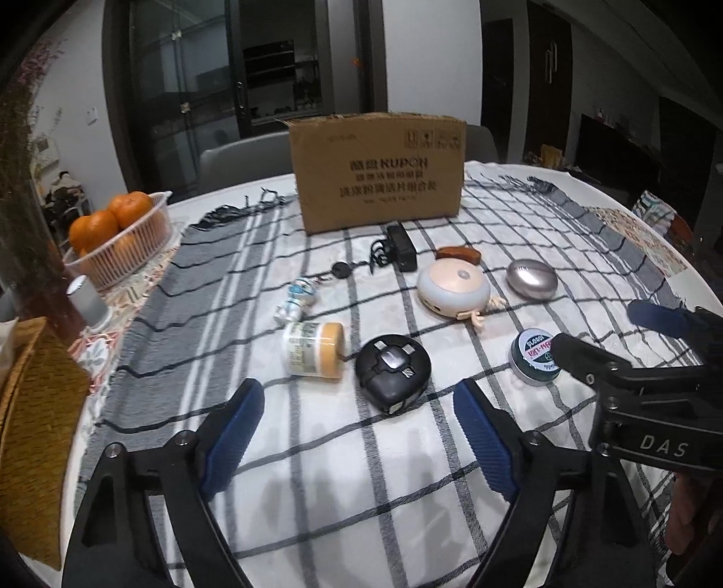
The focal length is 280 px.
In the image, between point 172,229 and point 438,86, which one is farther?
point 438,86

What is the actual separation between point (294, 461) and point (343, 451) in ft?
0.11

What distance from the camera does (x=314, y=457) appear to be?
16.0cm

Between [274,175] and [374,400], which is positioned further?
[274,175]

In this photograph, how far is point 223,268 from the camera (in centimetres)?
32.3

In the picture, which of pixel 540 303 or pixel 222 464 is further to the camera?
pixel 540 303

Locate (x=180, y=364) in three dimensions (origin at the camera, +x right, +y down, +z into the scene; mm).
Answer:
(-165, 53, 216)

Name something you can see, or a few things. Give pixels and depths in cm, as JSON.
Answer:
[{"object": "black reel", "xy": [392, 371], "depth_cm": 17.8}]

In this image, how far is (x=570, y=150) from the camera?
2075 millimetres

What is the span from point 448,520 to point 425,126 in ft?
1.27

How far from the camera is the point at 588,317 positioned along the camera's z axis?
0.751 ft

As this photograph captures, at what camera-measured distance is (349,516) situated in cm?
13.1

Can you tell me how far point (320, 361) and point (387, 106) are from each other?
1503 millimetres

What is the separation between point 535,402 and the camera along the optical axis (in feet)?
0.57

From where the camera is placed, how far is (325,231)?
36.9 cm

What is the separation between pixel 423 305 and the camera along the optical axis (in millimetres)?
257

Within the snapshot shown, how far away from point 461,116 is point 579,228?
4.328 feet

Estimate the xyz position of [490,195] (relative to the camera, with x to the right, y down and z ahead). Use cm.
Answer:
(26.0, -22.1, 47.3)
